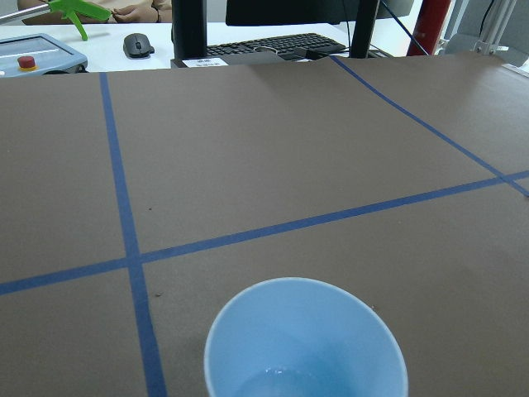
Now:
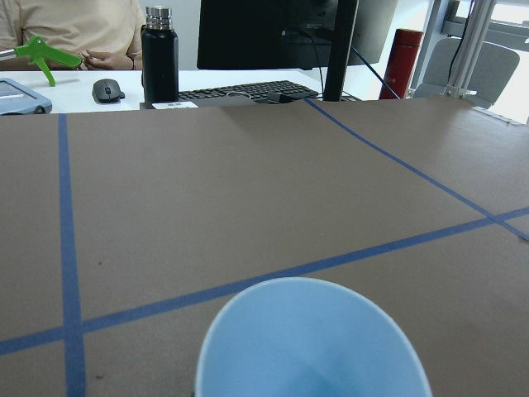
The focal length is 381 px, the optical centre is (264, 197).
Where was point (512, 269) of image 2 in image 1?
[513, 224]
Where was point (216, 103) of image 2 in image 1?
[244, 61]
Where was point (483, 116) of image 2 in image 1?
[512, 74]
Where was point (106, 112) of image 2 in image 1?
[142, 71]
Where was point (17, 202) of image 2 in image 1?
[75, 155]
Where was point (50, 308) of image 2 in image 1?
[114, 243]
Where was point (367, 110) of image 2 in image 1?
[393, 68]
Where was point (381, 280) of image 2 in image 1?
[391, 230]
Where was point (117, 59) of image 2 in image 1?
[143, 11]
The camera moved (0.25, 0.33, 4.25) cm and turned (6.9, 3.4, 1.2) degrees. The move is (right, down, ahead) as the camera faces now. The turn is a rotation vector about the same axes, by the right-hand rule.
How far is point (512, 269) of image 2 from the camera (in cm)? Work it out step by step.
Same point in image 1: (513, 224)
Lens distortion: small
Without the rotation = (513, 224) rotated by (-6.9, -3.4, -1.2) degrees = (486, 264)
Parallax in x = 486 - 512 = -26 px
Pixels from centre = 486 - 264 = 222 px
Depth = (focal length * move right - pixels from centre * move ahead) / parallax = (381 * 0.25 - 222 * 4.25) / (-26) = (95.25 - 943.5) / (-26) = -848.25 / (-26) = 32.6 cm
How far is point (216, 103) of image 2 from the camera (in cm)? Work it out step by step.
Same point in image 1: (244, 61)
Lens distortion: small
Without the rotation = (244, 61) rotated by (-6.9, -3.4, -1.2) degrees = (220, 111)
Parallax in y = 111 - 103 = 8 px, too small to triangulate
Estimated depth: about 75.4 cm
